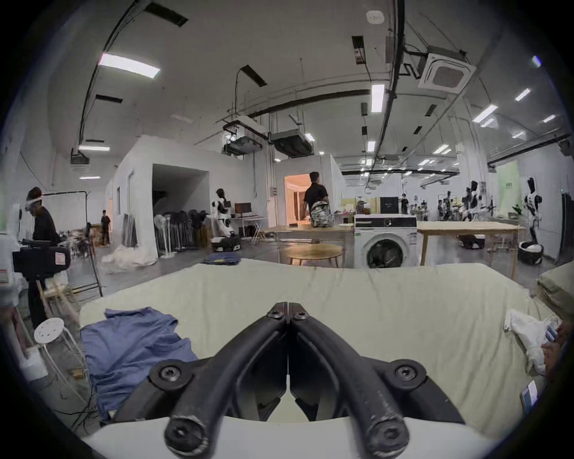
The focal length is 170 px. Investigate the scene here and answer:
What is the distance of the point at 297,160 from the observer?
6495 millimetres

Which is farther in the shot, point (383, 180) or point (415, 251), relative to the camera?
point (383, 180)

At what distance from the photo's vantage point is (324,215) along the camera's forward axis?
1.737m

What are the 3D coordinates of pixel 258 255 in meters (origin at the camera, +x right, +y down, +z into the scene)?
(-0.620, 0.564, 3.669)

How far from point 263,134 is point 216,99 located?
7.411 feet

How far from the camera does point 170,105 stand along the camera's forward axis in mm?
3923

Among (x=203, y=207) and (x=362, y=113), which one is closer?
(x=203, y=207)

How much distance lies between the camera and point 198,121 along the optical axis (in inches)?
216.21

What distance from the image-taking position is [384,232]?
1315 mm

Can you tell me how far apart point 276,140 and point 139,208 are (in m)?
4.470

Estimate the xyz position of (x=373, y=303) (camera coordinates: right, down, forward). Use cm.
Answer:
(32.6, 27.7, 54.6)

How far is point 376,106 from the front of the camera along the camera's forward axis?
9.729 ft

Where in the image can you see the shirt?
[131,348]

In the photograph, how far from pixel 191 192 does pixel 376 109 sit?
6.109 m

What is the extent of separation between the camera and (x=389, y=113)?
3.435m

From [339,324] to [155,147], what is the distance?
4.927 meters

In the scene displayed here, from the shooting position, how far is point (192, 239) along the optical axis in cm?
463.6

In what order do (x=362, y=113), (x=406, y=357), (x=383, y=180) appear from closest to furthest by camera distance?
(x=406, y=357) < (x=362, y=113) < (x=383, y=180)

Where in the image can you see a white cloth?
(524, 333)
